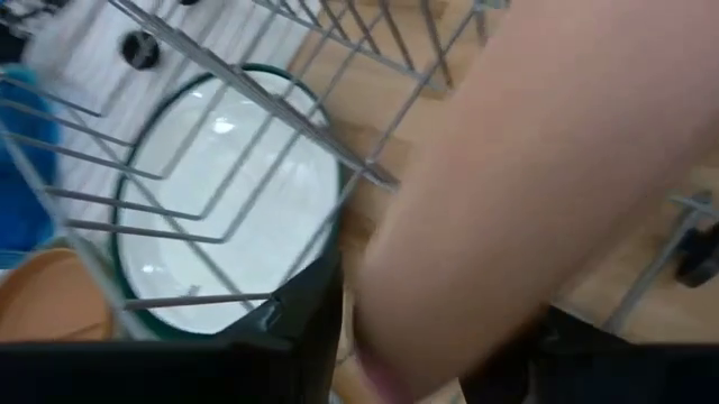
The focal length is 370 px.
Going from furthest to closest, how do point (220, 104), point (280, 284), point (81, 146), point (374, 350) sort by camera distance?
point (81, 146) > point (220, 104) > point (280, 284) > point (374, 350)

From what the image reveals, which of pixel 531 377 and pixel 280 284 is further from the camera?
pixel 280 284

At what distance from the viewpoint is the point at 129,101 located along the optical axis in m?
0.45

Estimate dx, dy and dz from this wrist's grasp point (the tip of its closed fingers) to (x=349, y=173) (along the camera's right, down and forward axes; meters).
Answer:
(-0.017, -0.040, 0.185)

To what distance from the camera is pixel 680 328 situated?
0.689ft

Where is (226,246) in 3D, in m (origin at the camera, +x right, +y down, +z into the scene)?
(-0.117, 0.041, 0.323)

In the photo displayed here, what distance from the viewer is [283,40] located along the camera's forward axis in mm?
376

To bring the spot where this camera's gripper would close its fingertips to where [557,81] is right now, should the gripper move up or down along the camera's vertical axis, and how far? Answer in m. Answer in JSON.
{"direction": "up", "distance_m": 0.036}

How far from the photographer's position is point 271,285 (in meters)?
0.29

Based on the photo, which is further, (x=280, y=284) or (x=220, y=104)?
(x=220, y=104)

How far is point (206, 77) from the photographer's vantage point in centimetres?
36.0

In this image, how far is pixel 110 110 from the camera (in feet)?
1.51

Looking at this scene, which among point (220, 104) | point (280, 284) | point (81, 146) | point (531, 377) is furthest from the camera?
point (81, 146)

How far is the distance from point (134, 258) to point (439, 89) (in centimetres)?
31.1

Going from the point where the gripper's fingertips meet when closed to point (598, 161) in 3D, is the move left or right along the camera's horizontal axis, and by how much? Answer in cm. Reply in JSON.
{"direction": "right", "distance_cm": 2.5}

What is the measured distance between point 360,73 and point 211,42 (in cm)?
20.1

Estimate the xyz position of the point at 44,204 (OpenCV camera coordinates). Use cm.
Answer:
(-38.7, 0.6, 44.6)

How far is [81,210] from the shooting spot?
44.2cm

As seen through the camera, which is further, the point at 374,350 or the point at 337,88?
the point at 337,88

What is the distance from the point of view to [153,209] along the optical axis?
34.8cm

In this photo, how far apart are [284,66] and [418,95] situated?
147 mm

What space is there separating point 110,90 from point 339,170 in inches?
14.72

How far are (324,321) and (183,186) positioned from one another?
1.086ft

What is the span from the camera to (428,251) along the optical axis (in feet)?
0.23

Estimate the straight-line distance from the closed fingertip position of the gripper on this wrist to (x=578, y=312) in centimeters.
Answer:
18.5

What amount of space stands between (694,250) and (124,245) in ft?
1.43

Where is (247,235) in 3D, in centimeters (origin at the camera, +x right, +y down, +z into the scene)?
(-9.7, 3.1, 31.9)
